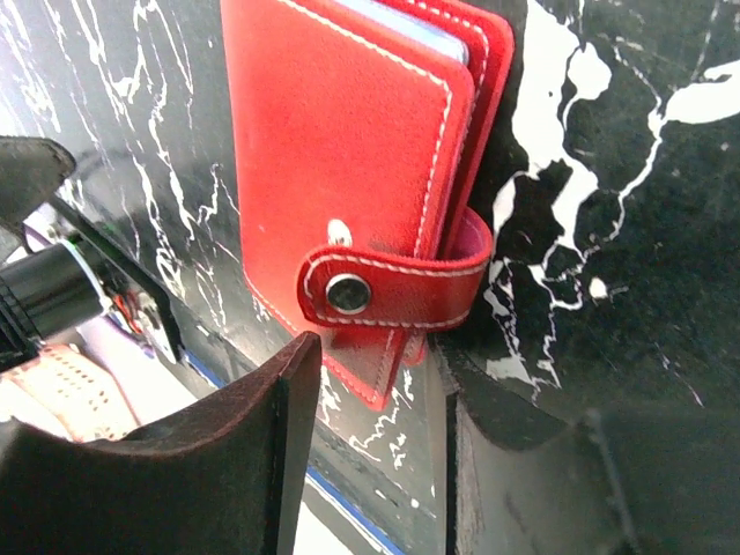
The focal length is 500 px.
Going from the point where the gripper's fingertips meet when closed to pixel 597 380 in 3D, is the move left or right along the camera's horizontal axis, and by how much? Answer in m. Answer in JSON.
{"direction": "right", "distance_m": 0.054}

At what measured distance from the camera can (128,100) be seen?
0.22 m

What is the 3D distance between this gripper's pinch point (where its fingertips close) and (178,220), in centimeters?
14.4

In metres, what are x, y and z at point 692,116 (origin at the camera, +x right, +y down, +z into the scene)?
(0.052, -0.026, 0.077)

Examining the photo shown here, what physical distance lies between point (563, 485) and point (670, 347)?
0.238 ft

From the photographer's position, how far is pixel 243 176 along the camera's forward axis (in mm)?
149

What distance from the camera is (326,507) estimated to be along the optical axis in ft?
0.99

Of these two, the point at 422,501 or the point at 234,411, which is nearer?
the point at 234,411

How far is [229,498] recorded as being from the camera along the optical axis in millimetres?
68

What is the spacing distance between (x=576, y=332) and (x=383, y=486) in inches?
6.25

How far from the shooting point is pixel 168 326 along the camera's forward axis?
35.0 cm

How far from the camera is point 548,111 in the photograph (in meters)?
0.09

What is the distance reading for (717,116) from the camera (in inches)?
2.94

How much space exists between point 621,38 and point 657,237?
3.5 centimetres

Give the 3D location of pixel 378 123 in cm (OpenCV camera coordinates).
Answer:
(0.2, -3.0, 9.7)

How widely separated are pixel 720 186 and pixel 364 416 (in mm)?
161

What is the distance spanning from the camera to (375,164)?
0.337ft

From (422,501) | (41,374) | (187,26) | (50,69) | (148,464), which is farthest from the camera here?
(41,374)

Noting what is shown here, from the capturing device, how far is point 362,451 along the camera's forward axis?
23.0 cm

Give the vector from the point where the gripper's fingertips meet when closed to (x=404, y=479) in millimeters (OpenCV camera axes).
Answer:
(15, 68, 64)

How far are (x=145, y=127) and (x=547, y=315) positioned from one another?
0.19 meters

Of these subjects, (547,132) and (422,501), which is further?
(422,501)

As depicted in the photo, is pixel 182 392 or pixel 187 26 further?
pixel 182 392

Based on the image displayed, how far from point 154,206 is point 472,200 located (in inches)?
7.83

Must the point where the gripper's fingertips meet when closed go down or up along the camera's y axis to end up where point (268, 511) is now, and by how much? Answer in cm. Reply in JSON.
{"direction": "down", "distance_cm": 2.2}

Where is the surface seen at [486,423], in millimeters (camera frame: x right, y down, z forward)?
(18, 22, 75)

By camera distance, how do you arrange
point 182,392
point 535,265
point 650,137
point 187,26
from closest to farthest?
point 650,137
point 535,265
point 187,26
point 182,392
